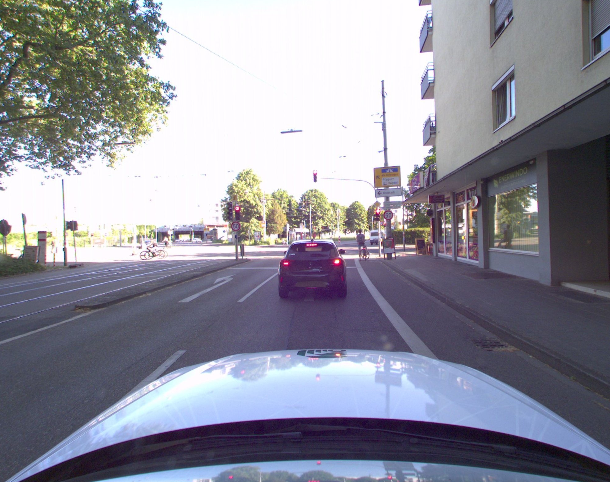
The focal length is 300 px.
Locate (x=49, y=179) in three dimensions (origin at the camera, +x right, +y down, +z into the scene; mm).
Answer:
(-17561, -4205, 21328)

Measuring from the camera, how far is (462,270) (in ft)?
33.2

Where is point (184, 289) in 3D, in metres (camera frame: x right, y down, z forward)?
(-3.55, 1.40, 9.04)

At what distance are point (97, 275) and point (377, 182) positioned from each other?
48.2 ft

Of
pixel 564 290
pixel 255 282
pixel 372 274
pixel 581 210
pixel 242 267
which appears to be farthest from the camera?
pixel 242 267

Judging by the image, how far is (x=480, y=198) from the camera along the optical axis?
10339 mm

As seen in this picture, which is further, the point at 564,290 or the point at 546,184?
the point at 546,184

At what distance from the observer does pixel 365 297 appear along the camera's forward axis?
24.0 feet

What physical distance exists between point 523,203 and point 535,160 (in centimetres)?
211

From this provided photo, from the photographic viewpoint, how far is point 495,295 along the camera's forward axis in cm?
627

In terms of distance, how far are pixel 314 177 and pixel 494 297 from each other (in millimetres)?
15962

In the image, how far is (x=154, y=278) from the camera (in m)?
11.7

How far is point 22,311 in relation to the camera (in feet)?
22.1

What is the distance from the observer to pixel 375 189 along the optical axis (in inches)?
685

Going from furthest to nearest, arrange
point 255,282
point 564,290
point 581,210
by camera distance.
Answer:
1. point 255,282
2. point 581,210
3. point 564,290

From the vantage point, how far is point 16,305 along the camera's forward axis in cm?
741

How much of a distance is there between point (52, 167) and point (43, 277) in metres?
11.1

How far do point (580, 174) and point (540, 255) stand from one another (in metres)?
2.03

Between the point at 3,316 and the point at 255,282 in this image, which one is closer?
the point at 3,316

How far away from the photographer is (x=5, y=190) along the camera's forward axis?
19.1 meters

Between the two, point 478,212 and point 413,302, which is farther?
point 478,212

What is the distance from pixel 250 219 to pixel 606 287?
57845 mm

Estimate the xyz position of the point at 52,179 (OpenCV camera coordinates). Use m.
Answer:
(-17.38, -4.19, 21.37)
